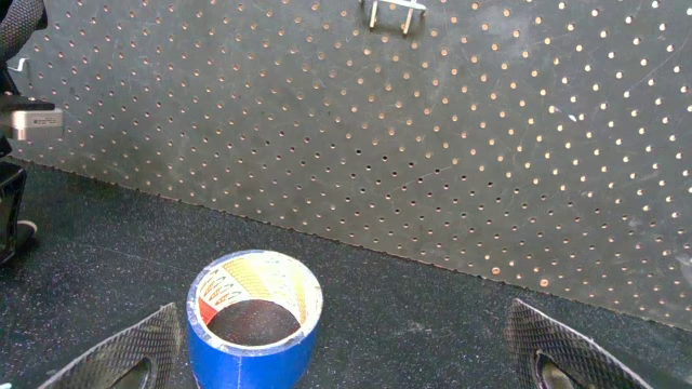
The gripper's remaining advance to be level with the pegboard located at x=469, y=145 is 9.1 in.
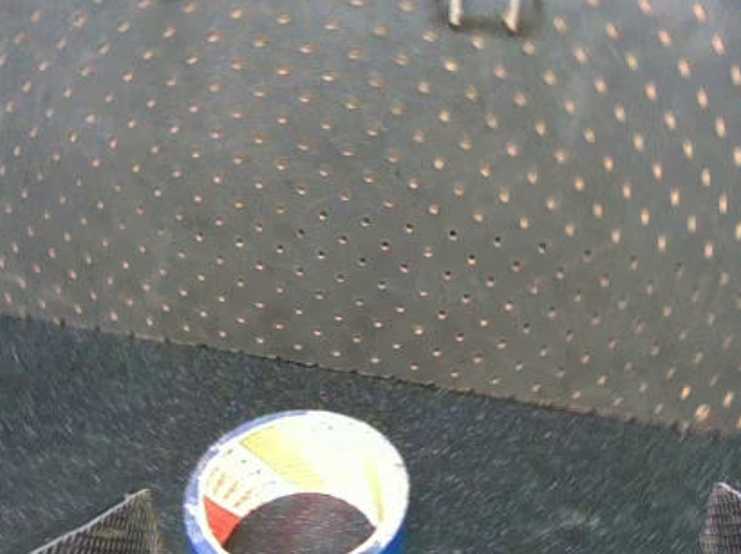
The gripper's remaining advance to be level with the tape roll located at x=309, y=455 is 5.5 in.
